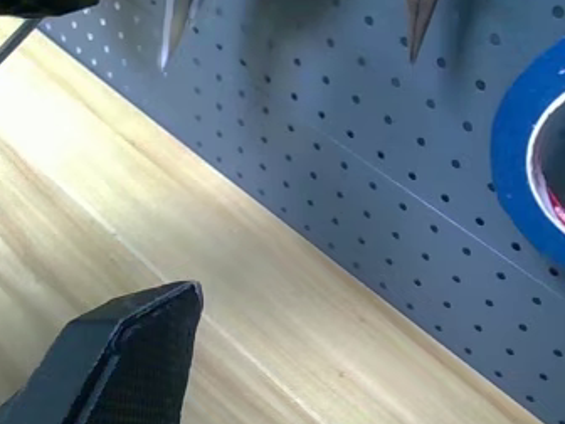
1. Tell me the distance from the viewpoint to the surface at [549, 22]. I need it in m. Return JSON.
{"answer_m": 0.277}
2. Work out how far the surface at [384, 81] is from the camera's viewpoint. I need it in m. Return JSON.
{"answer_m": 0.364}
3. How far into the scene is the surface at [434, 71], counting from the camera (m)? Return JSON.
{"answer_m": 0.333}
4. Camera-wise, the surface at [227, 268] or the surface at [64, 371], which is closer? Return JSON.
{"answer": "surface at [64, 371]"}
